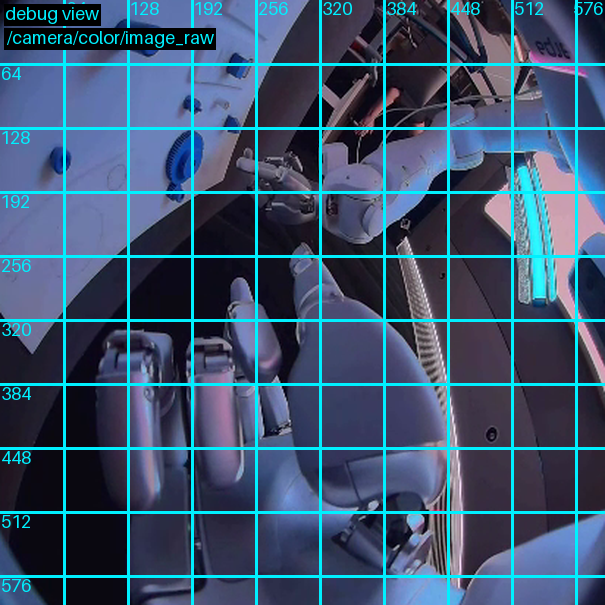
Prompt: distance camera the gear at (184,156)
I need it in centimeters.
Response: The image puts the gear at (184,156) at a depth of 19.9 cm.

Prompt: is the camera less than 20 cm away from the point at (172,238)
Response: no

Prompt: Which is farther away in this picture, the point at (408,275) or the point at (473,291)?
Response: From the camera's viewpoint, the farther of the point at (408,275) and the point at (473,291) is the point at (408,275).

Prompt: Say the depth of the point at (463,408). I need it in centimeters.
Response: Seen from the camera, the point at (463,408) lies at a depth of 106.6 cm.

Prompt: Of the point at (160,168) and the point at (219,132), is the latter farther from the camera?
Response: yes

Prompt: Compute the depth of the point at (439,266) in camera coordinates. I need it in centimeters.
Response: Relative to the camera, the point at (439,266) sits at a depth of 185.0 cm.

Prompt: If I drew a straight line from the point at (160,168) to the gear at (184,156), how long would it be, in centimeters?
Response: Going straight from the point at (160,168) to the gear at (184,156) covers 3.2 cm.

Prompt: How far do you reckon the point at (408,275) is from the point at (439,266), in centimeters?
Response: The 3D distance between the point at (408,275) and the point at (439,266) comes to 40.2 cm.

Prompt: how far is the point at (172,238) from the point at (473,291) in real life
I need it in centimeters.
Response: Between the point at (473,291) and the point at (172,238), the distance is 207.3 cm.

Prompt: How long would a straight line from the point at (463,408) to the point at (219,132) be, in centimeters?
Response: The estimated distance from the point at (219,132) to the point at (463,408) is 172.5 cm.

